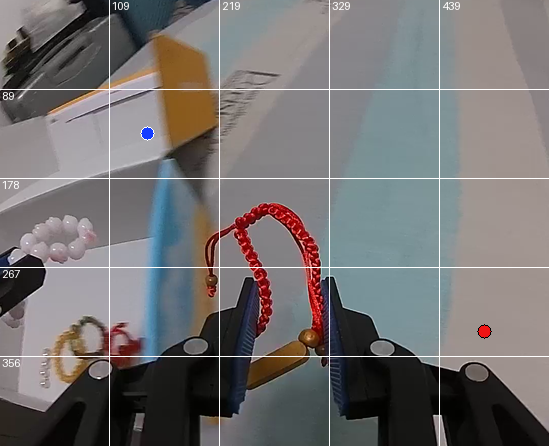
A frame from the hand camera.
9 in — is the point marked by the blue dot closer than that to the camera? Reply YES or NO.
NO.
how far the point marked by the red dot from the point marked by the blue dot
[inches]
Around 21.7 in.
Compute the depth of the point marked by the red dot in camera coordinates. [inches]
Around 9.3 in.
